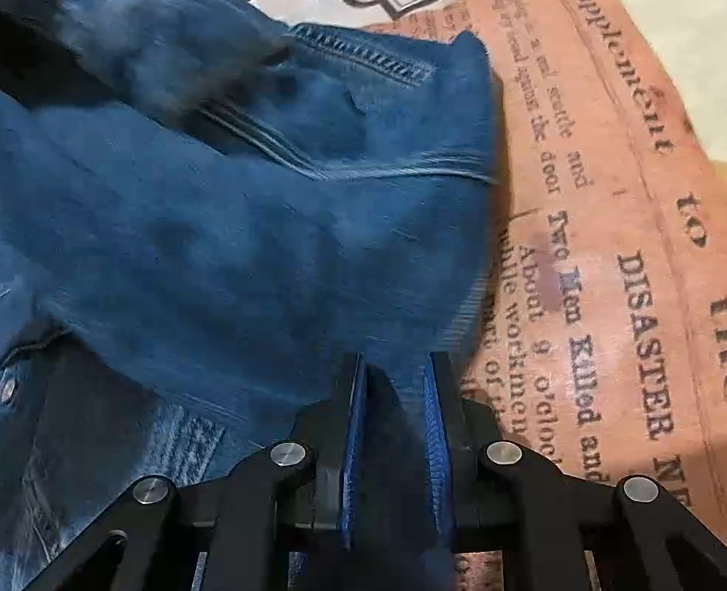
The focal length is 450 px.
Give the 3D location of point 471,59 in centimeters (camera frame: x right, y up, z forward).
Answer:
(5.2, 11.4, 19.4)

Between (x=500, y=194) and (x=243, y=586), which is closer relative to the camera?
(x=243, y=586)

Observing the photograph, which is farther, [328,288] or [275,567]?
[328,288]

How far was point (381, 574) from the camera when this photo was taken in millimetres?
102

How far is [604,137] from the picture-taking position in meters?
0.163

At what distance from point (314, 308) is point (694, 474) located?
128 mm

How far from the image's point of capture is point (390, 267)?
13.5 cm

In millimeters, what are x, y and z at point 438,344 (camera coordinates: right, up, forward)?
(22, -15, 133)

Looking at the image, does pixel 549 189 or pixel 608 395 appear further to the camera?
pixel 549 189

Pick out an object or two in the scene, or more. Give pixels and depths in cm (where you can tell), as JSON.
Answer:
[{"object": "printed blanket", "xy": [633, 207], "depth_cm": 14.8}, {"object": "denim jacket", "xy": [213, 192]}]

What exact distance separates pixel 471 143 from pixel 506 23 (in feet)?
0.375

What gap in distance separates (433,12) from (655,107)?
15.0cm

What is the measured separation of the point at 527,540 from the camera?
0.057 m

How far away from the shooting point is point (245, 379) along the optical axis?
0.399 ft

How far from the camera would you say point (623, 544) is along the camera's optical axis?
2.21 inches

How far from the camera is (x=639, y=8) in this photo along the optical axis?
18.4 centimetres

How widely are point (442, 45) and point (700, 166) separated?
0.143 m

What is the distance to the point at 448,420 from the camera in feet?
0.285
